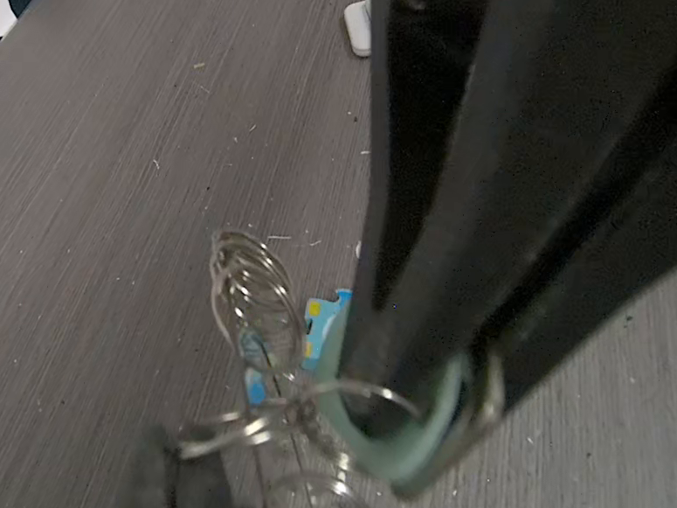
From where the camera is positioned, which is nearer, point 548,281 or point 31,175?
point 548,281

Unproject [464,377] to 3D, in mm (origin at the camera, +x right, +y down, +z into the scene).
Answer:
(14, 14, 85)

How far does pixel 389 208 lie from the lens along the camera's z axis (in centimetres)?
10.0

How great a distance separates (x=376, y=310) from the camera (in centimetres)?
9.5

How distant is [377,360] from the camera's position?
0.087 metres

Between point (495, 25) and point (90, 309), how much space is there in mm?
405

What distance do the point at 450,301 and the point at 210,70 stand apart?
20.02 inches

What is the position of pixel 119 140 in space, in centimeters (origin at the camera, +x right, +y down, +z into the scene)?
(-19.9, -9.5, 50.8)

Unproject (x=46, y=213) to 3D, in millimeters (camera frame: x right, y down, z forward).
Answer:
(-251, -28, 472)

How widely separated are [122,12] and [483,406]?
65.9cm

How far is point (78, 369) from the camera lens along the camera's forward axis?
1.297 feet

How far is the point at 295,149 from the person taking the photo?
1.555 feet

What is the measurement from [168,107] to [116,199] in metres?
0.105

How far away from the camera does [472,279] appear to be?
0.079 m

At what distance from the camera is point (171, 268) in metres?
0.430

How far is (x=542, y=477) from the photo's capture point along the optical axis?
0.347 meters

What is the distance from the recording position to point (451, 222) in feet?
0.256

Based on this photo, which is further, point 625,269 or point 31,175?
point 31,175

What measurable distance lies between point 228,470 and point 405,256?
292 mm

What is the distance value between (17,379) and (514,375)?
40.2 centimetres
